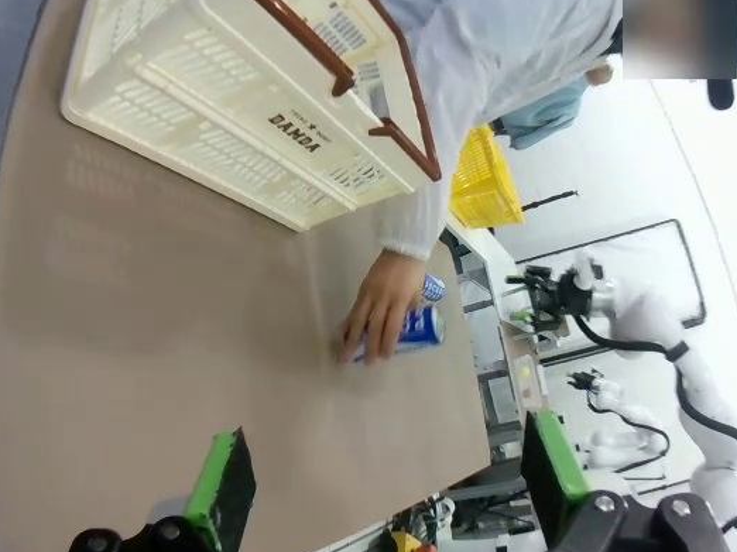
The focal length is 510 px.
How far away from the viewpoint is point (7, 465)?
0.845ft

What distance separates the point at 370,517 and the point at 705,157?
3.760 meters

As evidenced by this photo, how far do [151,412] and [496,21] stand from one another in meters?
0.743

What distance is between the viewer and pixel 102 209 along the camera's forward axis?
15.54 inches

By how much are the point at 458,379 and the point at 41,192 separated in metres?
0.977

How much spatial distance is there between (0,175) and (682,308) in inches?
152.28

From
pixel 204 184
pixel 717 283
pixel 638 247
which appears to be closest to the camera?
pixel 204 184

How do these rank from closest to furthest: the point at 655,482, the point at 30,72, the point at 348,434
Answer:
the point at 30,72, the point at 348,434, the point at 655,482

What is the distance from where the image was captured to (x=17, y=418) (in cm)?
27.7

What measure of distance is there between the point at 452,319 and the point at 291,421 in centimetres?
74.1

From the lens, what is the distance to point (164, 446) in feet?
1.266

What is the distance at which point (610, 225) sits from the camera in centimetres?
353.4

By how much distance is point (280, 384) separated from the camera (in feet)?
1.820

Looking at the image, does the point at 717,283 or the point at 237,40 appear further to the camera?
the point at 717,283

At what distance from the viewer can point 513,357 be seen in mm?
2777

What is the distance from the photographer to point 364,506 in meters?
0.636

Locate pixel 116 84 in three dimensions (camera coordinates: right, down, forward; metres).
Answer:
(-0.198, -0.154, 0.352)

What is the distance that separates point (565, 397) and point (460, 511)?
1256 millimetres

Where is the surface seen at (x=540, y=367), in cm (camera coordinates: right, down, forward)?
(114.2, 60.3, 323.4)

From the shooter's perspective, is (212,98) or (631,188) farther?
(631,188)

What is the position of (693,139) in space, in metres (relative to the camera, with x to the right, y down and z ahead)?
(2.444, -1.048, 3.215)

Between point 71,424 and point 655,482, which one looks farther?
point 655,482

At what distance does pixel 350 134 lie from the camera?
0.485 metres
